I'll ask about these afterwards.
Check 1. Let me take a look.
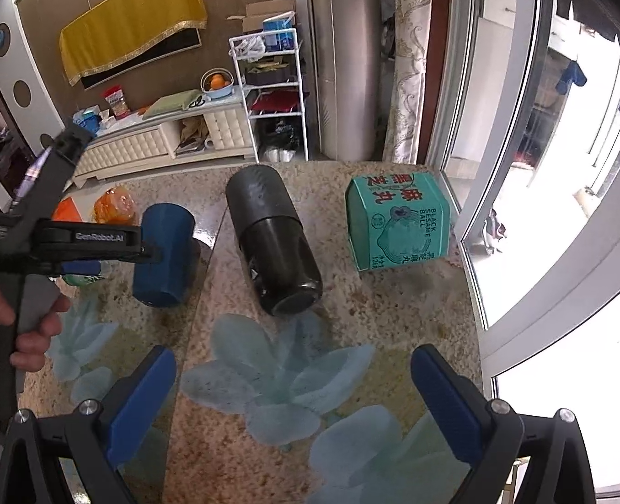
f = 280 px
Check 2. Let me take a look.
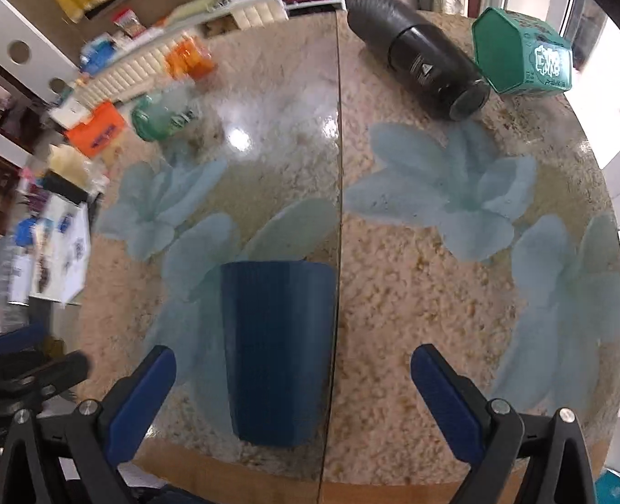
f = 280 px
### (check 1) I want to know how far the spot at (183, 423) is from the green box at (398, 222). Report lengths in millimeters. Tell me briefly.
Looks like 292 millimeters.

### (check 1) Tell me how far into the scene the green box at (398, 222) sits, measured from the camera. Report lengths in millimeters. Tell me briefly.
Approximately 249 millimeters.

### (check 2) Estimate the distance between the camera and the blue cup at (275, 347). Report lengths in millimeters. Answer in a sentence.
It's roughly 147 millimeters from the lens.

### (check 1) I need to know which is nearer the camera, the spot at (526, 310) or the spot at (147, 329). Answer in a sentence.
The spot at (147, 329) is nearer.

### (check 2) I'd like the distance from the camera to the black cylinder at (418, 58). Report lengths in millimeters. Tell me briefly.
Estimated at 193 millimeters.

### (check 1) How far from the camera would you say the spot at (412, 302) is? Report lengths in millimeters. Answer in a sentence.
The spot at (412, 302) sits about 296 millimeters away.

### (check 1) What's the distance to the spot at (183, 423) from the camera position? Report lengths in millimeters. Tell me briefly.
226 millimeters.

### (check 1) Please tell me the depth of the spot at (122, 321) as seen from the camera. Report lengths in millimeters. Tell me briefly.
Maybe 299 millimeters.

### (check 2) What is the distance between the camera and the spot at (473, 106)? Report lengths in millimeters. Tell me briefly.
201 millimeters from the camera.

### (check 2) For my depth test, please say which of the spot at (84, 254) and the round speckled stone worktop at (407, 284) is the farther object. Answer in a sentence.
The spot at (84, 254) sits farther back.

